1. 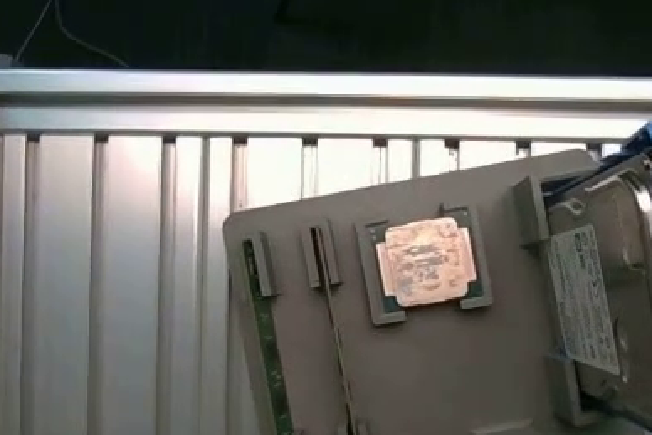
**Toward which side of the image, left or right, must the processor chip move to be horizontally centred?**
left

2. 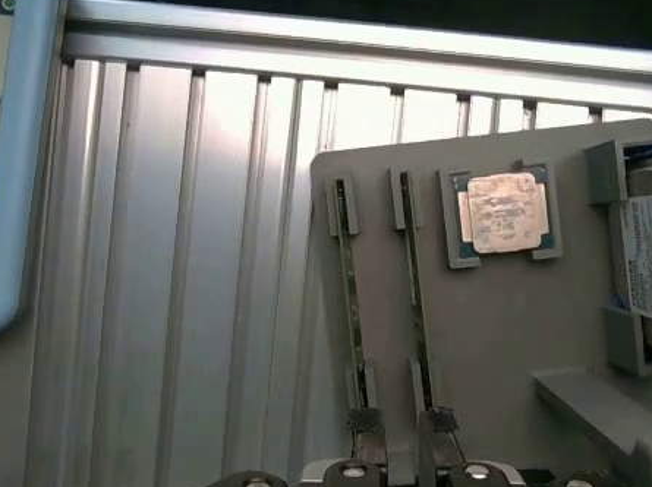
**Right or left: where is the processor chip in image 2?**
right

